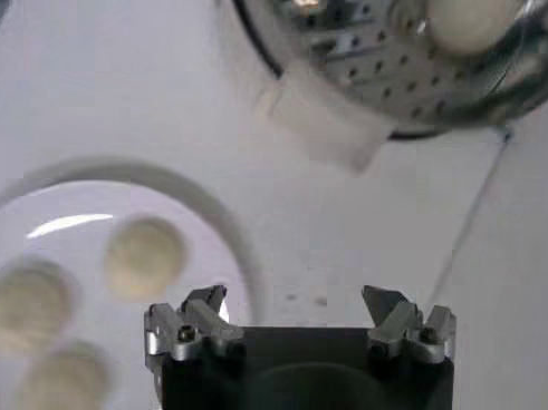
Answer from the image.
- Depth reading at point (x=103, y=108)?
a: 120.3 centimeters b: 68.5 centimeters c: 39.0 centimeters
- c
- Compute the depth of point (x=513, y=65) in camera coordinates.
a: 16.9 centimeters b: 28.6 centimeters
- b
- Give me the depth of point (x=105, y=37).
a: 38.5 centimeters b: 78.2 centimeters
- a
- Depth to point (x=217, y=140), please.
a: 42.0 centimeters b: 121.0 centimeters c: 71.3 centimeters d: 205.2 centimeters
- a
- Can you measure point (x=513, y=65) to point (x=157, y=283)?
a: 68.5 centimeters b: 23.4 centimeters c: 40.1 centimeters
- c
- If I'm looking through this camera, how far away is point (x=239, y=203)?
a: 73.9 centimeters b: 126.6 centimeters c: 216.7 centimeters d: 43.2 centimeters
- d
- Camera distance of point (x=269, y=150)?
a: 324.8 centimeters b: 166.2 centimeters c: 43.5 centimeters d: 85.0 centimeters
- c
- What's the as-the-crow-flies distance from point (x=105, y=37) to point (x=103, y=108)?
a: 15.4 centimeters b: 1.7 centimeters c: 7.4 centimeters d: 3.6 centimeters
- c
